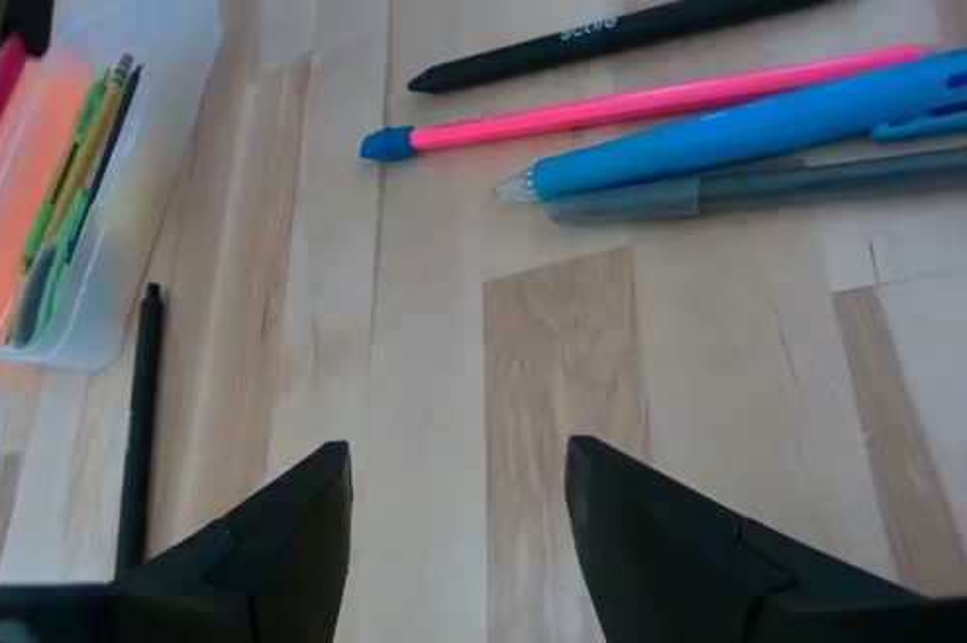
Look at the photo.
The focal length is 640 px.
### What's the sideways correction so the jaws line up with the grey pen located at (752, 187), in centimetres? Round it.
My estimate is 8 centimetres right.

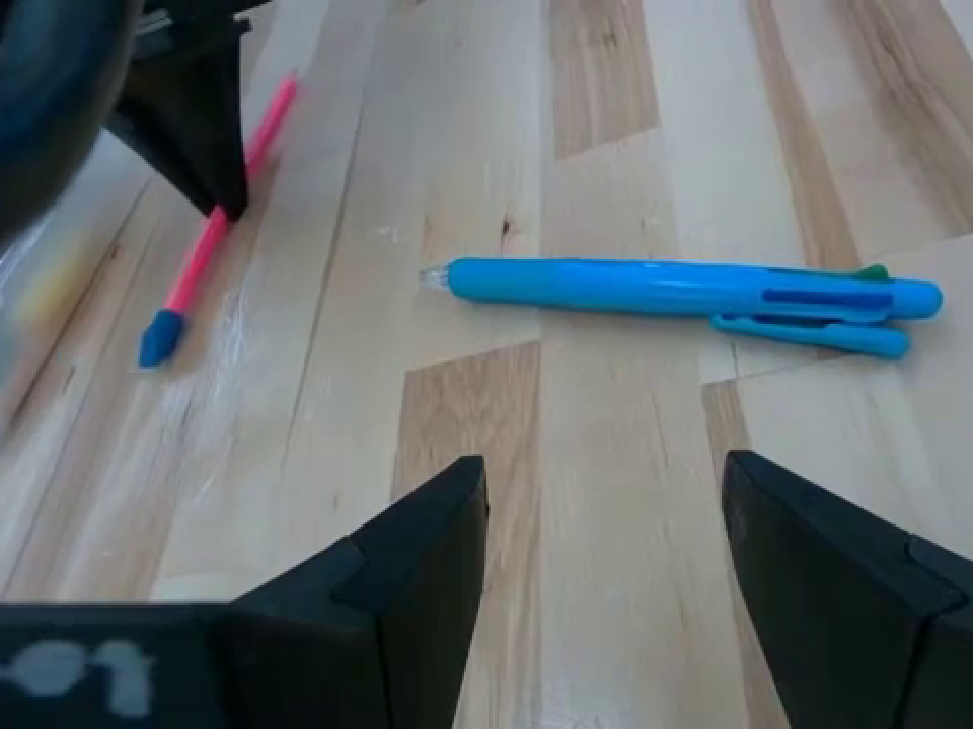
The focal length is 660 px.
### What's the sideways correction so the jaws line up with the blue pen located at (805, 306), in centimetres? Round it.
My estimate is 5 centimetres right.

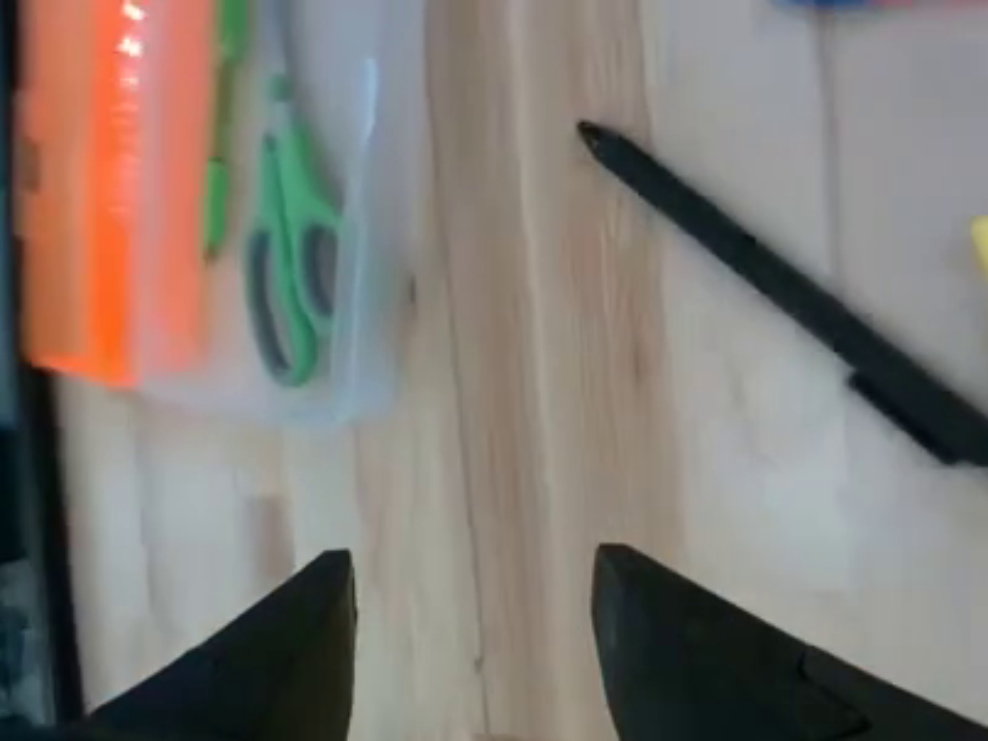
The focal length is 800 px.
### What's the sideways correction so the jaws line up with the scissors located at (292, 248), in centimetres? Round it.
My estimate is 6 centimetres left.

